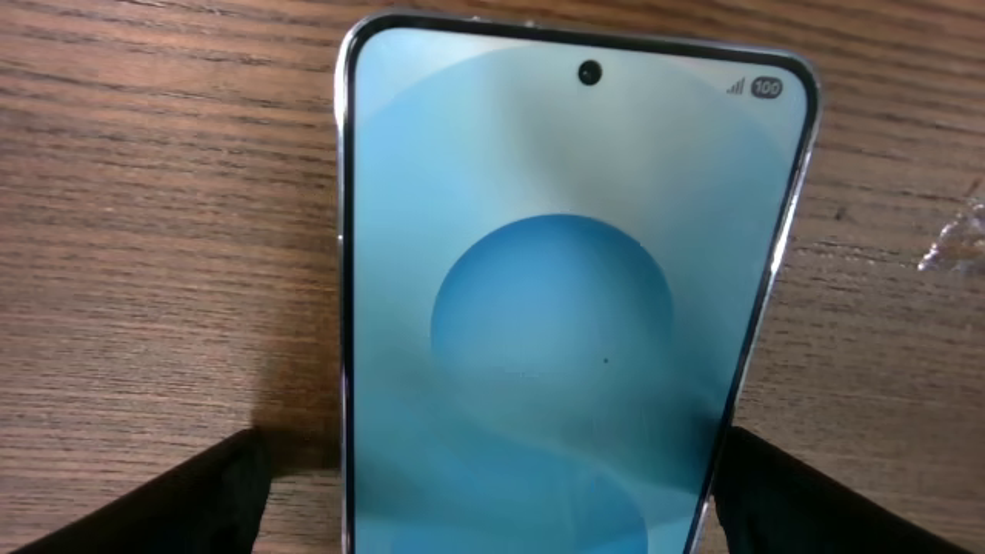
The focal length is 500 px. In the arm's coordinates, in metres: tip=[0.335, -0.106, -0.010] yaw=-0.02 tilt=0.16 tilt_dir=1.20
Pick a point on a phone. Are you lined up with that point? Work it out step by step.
Phone: at (573, 162)
Going straight down, the gripper lands at: (488, 454)
Gap right in the picture: about 0.012 m
Gap up in the picture: about 0.055 m
Picture right, in the arm's axes = (cos(yaw), sin(yaw)) = (cos(-0.02), sin(-0.02)) = (1.000, -0.020)
Picture up, in the arm's axes = (-sin(yaw), cos(yaw)) = (0.020, 1.000)
Move = gap right * picture right + gap up * picture up = 0.012 * (1.000, -0.020) + 0.055 * (0.020, 1.000) = (0.013, 0.055) m
Goal = tip + move = (0.335, -0.106) + (0.013, 0.055) = (0.348, -0.051) m
Distance to move = sqrt(0.013^2 + 0.055^2) = 0.057 m
Lined up (within 0.02 m)? 0.057 >= 0.02, so no
